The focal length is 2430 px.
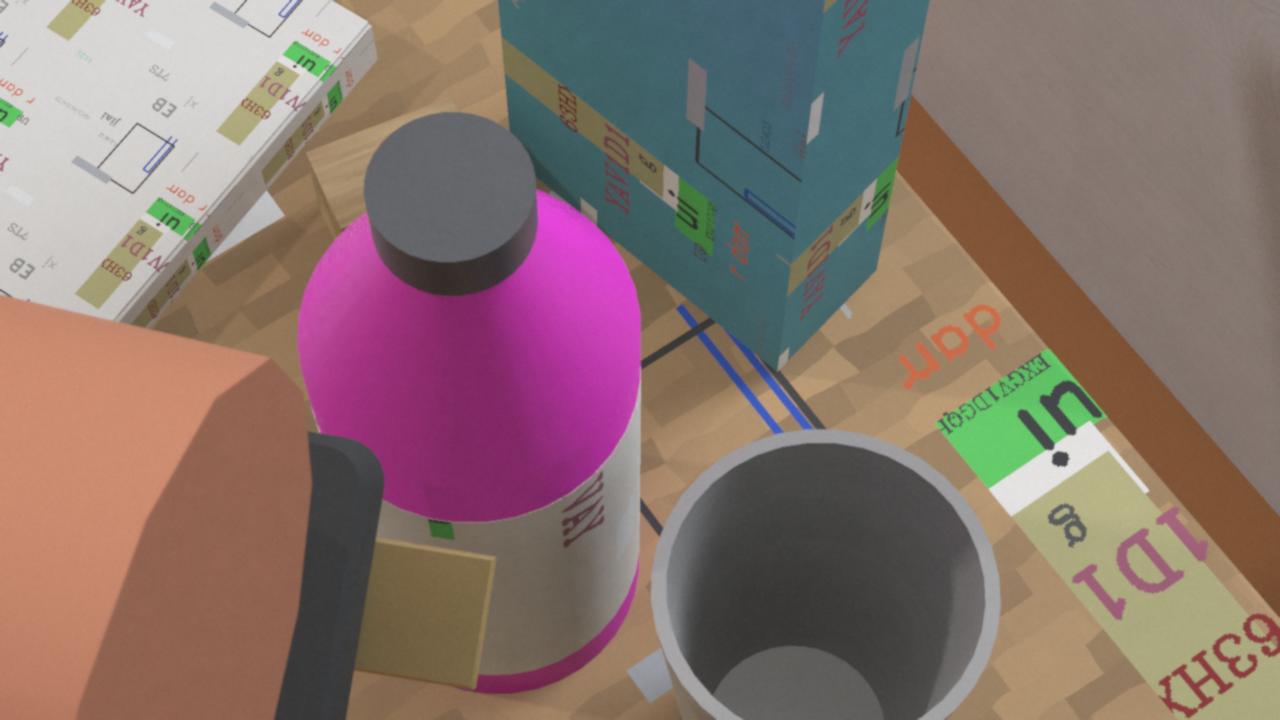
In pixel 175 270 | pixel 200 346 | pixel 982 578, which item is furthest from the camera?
pixel 175 270

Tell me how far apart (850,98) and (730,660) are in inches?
5.50

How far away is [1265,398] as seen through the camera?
127.6 cm

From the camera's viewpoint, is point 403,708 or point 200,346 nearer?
point 200,346

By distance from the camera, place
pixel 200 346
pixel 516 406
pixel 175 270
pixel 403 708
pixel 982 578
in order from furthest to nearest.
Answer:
pixel 175 270
pixel 403 708
pixel 982 578
pixel 516 406
pixel 200 346

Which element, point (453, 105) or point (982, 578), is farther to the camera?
point (453, 105)

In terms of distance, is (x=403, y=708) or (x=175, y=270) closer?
(x=403, y=708)

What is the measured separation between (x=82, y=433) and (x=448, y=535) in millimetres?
273

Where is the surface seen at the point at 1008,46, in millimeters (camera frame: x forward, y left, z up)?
(1310, -199, 169)

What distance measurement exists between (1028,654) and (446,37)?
0.226 meters

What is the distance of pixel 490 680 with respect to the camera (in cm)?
56.6

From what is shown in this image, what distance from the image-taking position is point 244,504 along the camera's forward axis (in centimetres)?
23.5

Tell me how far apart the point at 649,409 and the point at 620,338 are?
14.3 cm

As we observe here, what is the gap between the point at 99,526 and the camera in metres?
0.203

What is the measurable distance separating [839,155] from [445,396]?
12.8 cm

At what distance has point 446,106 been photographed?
0.612 metres

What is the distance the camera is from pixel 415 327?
17.29 inches

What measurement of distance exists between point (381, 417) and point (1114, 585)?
21.5 centimetres

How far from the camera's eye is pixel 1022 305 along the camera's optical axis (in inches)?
54.79

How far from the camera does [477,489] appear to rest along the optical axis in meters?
0.460

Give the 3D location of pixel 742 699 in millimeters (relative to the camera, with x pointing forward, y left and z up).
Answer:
(571, -24, -80)

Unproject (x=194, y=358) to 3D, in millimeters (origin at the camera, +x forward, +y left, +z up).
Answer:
(227, 42, 0)

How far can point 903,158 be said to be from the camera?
143.3cm
